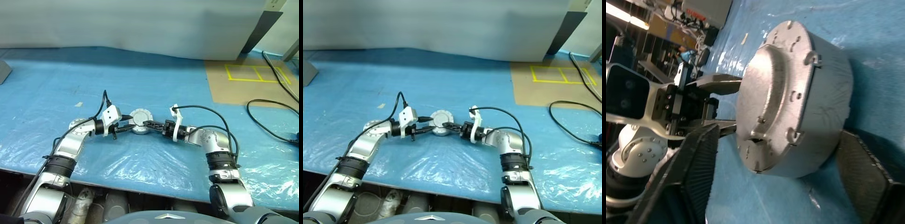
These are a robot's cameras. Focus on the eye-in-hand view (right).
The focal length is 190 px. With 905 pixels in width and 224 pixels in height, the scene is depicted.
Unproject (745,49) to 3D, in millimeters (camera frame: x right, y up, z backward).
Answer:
(-13, 120, -341)

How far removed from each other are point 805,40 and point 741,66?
254mm

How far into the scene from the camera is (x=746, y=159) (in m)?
0.12

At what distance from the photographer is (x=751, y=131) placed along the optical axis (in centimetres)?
10.2

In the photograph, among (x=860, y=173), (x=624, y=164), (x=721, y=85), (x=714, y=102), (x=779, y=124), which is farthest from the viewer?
(x=624, y=164)

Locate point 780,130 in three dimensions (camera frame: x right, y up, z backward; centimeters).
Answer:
(1.3, -0.8, -9.0)

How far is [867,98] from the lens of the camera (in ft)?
0.30

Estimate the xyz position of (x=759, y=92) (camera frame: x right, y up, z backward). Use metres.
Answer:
(0.004, 0.012, -0.103)

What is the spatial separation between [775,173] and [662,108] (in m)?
0.14

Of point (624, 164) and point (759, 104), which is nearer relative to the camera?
point (759, 104)

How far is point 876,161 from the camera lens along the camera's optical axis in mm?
63

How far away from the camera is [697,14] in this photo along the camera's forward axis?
71.9cm

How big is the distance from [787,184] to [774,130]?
0.05m

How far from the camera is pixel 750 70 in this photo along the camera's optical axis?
124 millimetres

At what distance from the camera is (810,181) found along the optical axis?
0.11 metres

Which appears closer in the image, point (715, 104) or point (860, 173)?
point (860, 173)

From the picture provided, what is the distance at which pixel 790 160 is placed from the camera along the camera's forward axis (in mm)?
88

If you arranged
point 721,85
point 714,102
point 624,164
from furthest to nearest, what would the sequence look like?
point 624,164
point 714,102
point 721,85

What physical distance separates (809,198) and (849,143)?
1.88 inches

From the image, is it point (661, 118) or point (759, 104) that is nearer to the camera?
point (759, 104)

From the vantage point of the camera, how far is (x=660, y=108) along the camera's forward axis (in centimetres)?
18.5

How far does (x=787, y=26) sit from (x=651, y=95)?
0.14m

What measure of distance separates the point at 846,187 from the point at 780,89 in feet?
0.17
